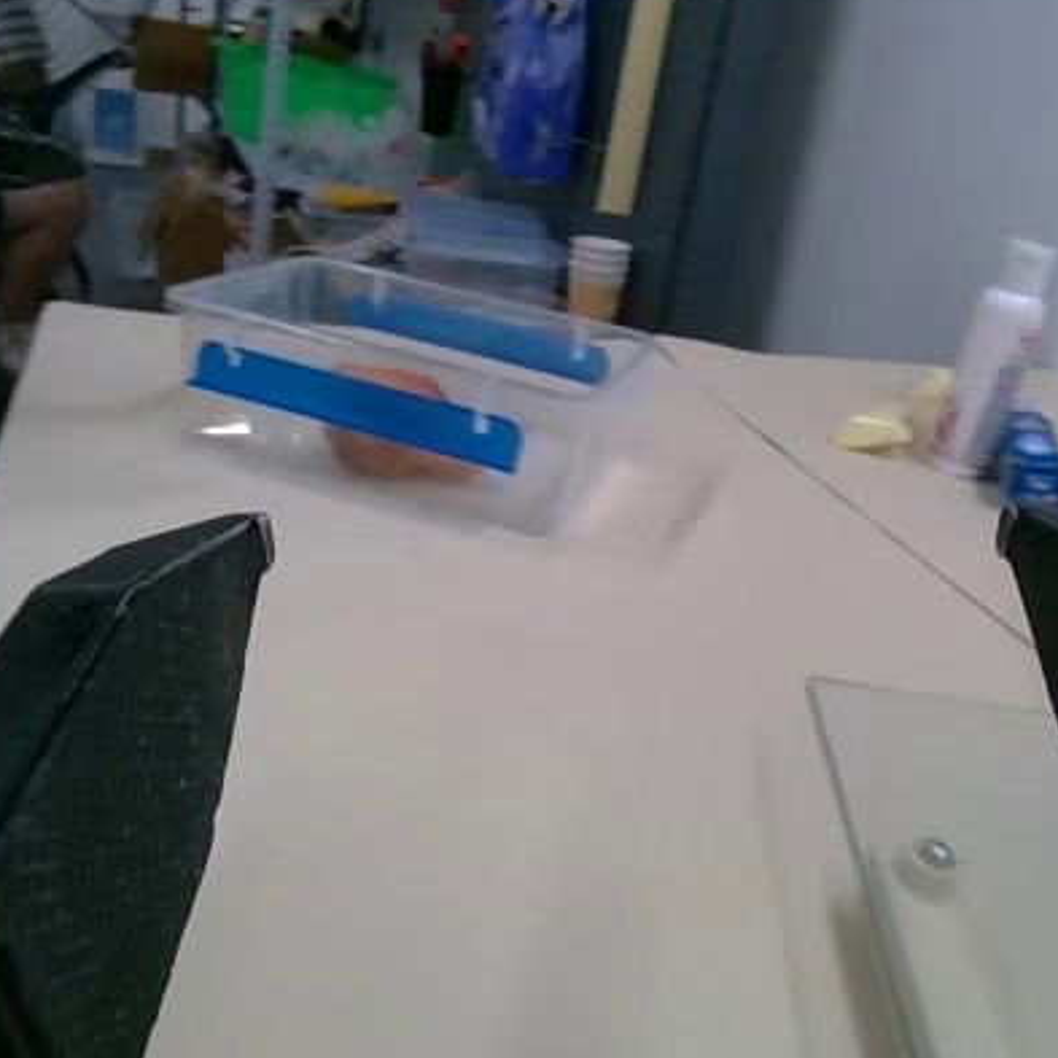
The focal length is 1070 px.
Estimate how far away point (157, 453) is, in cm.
46.6
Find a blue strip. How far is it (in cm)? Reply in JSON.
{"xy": [380, 410], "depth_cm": 42.7}
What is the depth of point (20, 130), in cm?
39.5
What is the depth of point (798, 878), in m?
0.275
